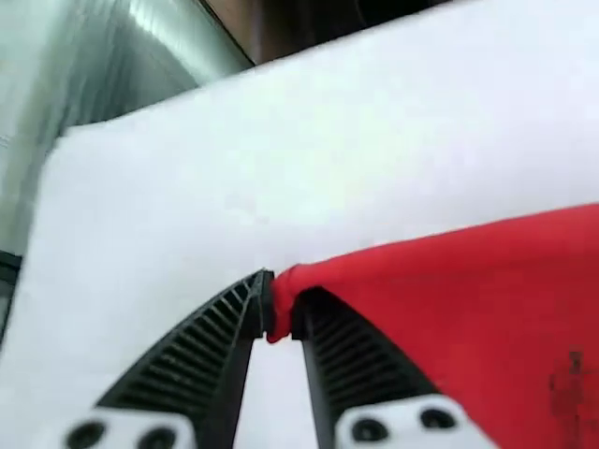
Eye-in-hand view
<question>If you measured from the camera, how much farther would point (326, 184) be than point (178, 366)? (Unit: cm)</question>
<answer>approx. 31.5 centimeters</answer>
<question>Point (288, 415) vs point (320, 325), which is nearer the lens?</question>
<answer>point (320, 325)</answer>
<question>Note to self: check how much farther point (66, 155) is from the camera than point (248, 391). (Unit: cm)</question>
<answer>approx. 26.1 centimeters</answer>
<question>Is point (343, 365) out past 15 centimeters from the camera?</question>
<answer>no</answer>
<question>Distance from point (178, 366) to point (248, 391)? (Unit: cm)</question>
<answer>approx. 27.9 centimeters</answer>
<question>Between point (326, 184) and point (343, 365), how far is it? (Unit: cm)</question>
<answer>approx. 32.1 centimeters</answer>
